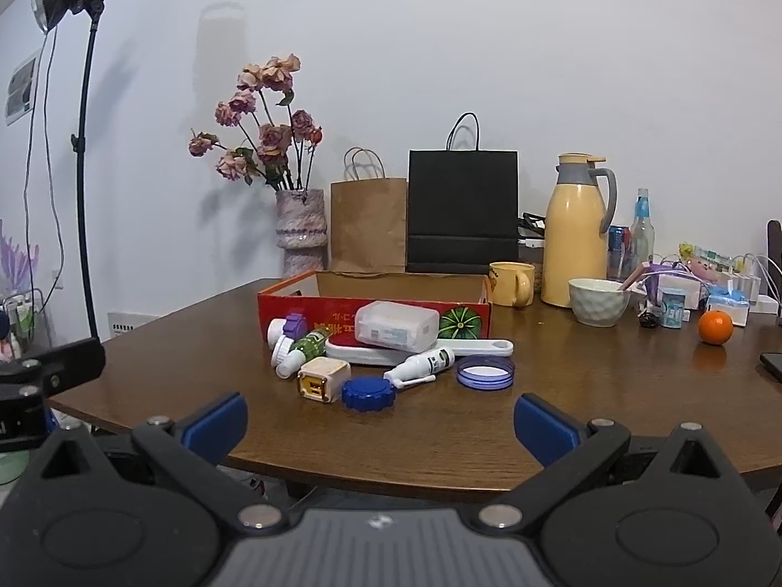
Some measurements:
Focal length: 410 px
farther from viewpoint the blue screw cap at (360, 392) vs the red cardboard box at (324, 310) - the red cardboard box
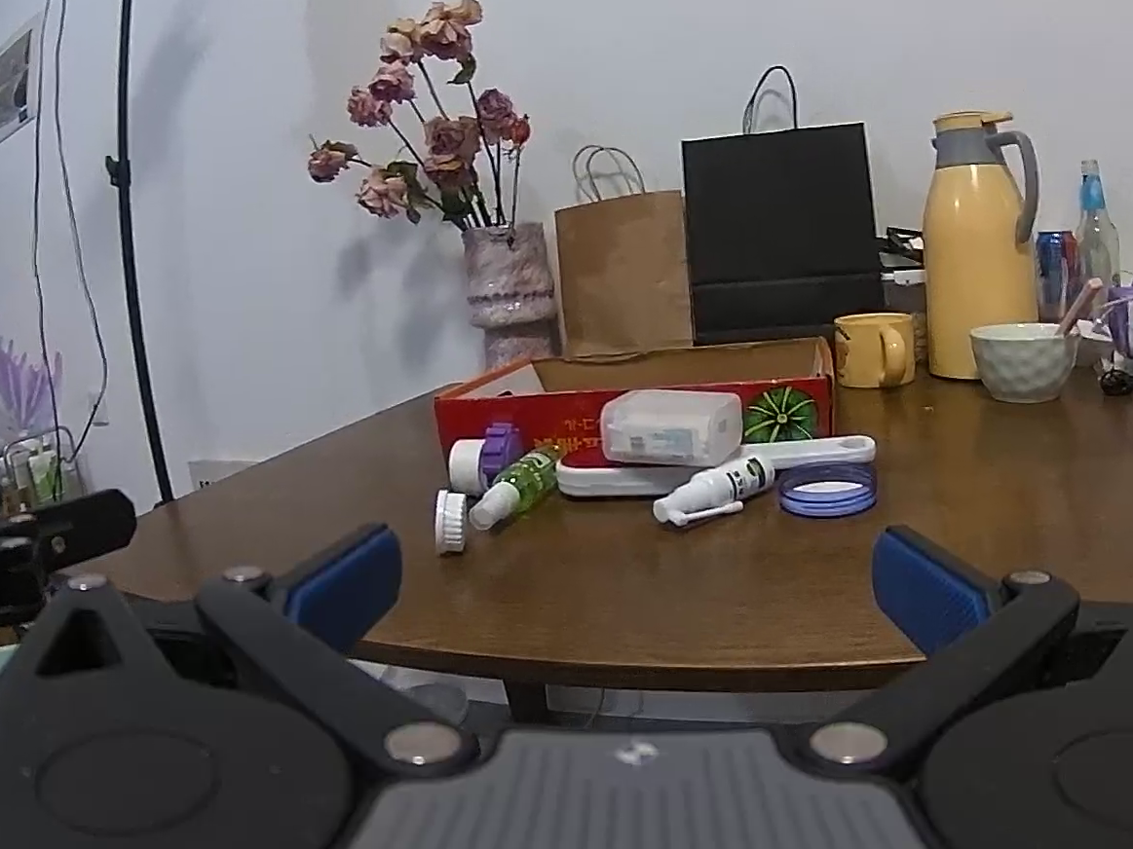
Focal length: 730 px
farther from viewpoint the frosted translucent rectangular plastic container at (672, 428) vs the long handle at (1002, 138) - the long handle
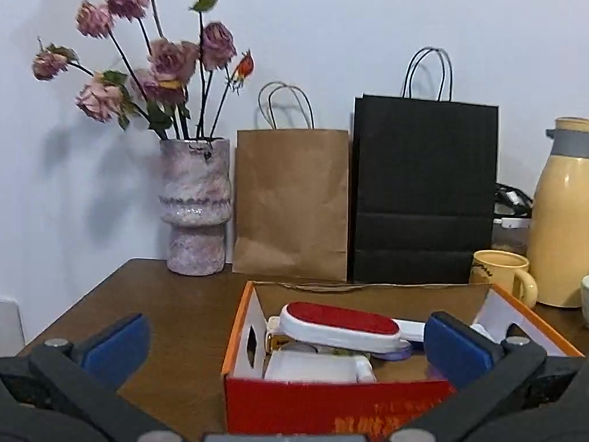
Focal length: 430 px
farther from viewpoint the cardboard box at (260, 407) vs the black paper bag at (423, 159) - the black paper bag
